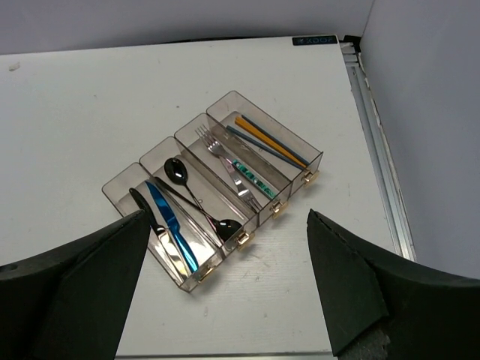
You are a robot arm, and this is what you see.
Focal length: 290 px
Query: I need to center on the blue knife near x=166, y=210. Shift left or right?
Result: left
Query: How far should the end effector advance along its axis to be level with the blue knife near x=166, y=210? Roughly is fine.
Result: 9 inches
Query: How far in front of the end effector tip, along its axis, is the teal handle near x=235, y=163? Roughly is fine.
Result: 12 inches
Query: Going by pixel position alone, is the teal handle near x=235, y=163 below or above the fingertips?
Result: above
